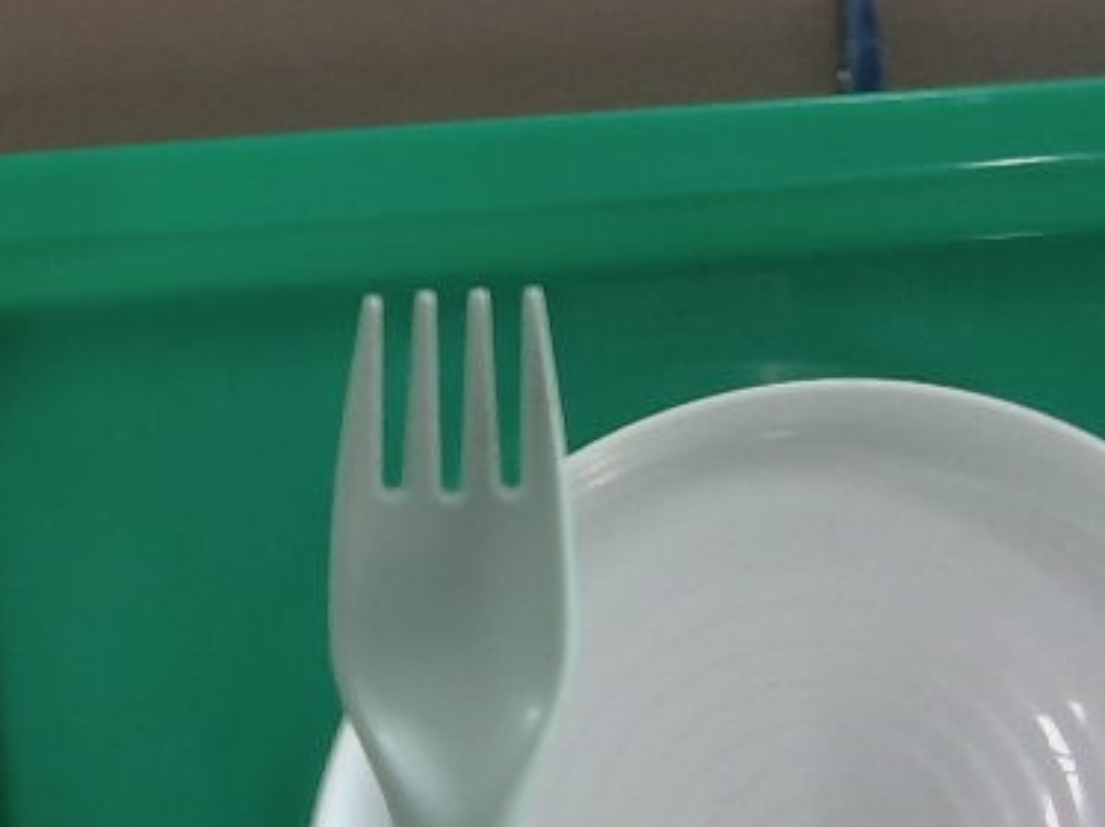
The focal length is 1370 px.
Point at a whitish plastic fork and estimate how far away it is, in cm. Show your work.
Location: (444, 598)
Edge pixels: (329, 611), (568, 611)
Size in pixels = 568 - 329 = 239 px
True size ~ 2.6 cm
Depth = focal length * true size / size in pixels = 1370 * 2.6 / 239 = 14.9 cm
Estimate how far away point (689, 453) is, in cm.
24.4
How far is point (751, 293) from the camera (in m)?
0.259
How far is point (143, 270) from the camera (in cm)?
24.3
